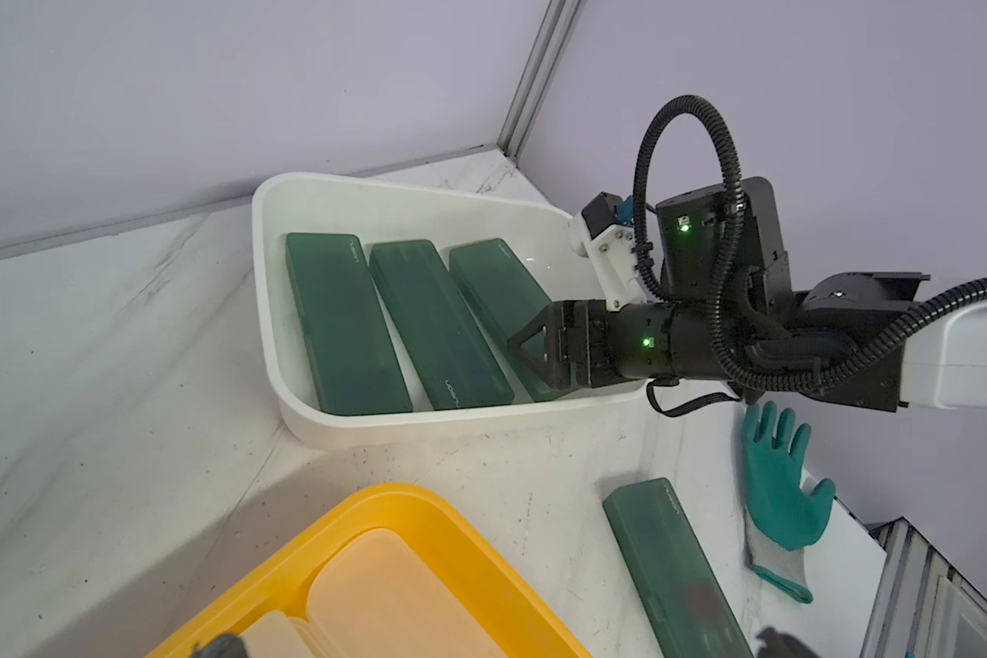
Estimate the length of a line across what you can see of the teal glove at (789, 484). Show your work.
Actual size ≈ 16.7 cm
Endpoints: (784, 410), (795, 549)
Size in pixels = sqrt((795 - 784)^2 + (549 - 410)^2) = 139 px
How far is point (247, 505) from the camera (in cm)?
36.5
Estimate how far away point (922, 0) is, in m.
0.463
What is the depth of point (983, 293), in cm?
25.2
